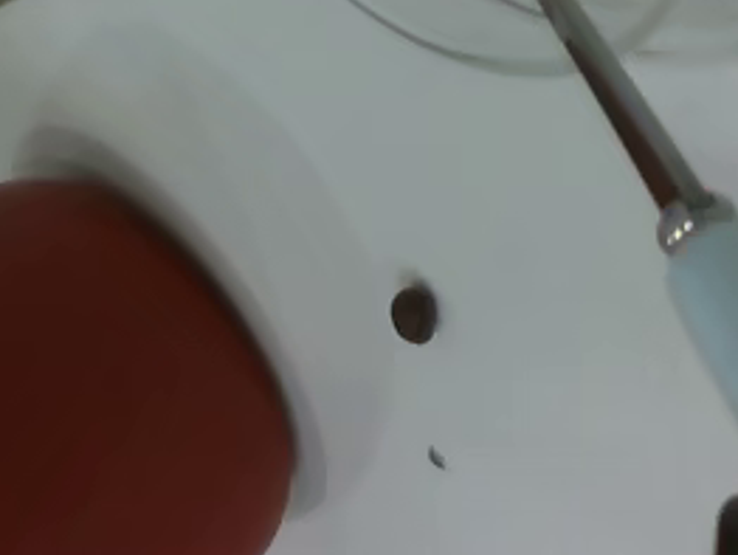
Q: From this vantage point, how far off is pixel (40, 511) (m)? Round it.
A: About 0.28 m.
Q: What distance separates pixel (578, 387) from the camera (m)? Round it.
A: About 0.24 m.
Q: For pixel (150, 91) and pixel (697, 463), which is farther from the camera?
A: Pixel (150, 91).
Q: What's the depth of pixel (454, 294) in this frame (m)? Round it.
A: About 0.25 m.
Q: Tell me the distance from the viewpoint to pixel (66, 497). I need it in m. Round it.
A: About 0.29 m.
Q: Find the distance between pixel (454, 409) and the camera. I need it in m. Round it.
A: About 0.27 m.
